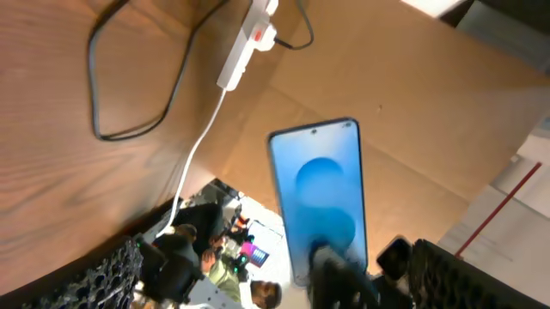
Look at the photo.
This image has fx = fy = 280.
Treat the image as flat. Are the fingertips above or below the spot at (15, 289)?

above

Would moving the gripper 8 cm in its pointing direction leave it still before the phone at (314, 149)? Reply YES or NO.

YES

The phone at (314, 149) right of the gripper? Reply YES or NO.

YES

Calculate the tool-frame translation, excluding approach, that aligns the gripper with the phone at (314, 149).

right 3.1 cm / down 2.5 cm

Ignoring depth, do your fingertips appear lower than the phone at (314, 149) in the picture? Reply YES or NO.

YES

